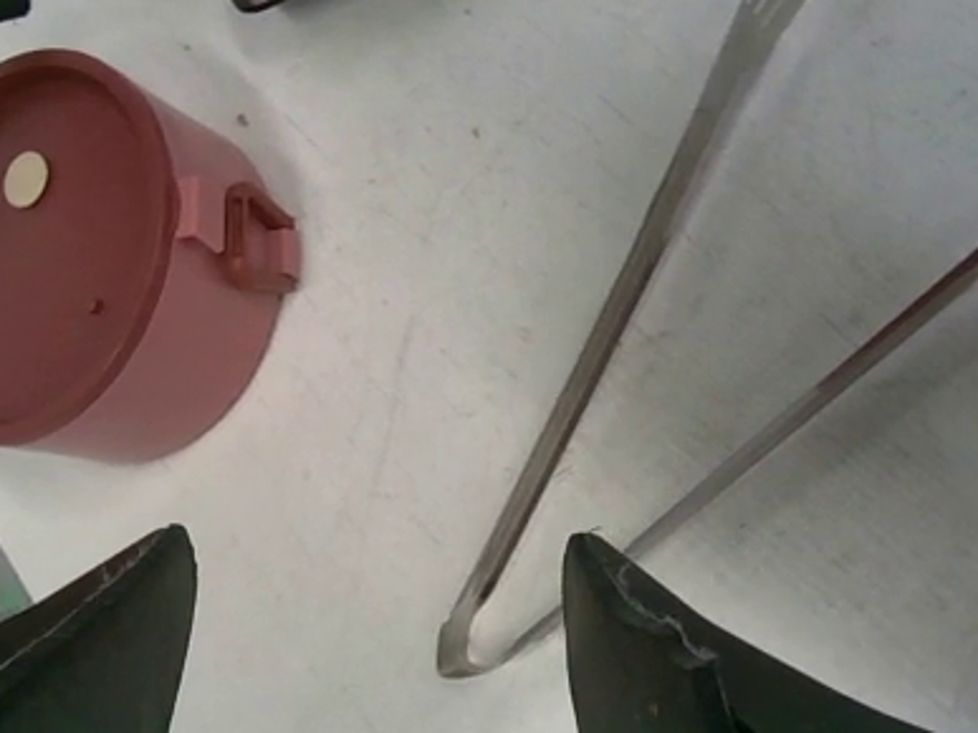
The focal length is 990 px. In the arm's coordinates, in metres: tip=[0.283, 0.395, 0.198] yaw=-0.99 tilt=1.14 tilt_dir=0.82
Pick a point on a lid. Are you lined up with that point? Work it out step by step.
Lid: pixel (31, 211)
Spot straight below the gripper: (658, 602)
Offset right in the image ≈ -0.207 m
Offset up in the image ≈ 0.141 m
Image right, in the arm's axes = (cos(yaw), sin(yaw)) = (cos(-0.99), sin(-0.99)) = (0.549, -0.836)
Image up, in the arm's axes = (-sin(yaw), cos(yaw)) = (0.836, 0.549)
Move = offset right · image right + offset up · image up = -0.207 · (0.549, -0.836) + 0.141 · (0.836, 0.549) = (0.004, 0.250) m
New position = tip + move = (0.283, 0.395) + (0.004, 0.250) = (0.287, 0.645) m
Distance to move = √(0.004² + 0.250²) = 0.250 m
Lined up (within 0.02 m)? 0.250 ≥ 0.02, so no
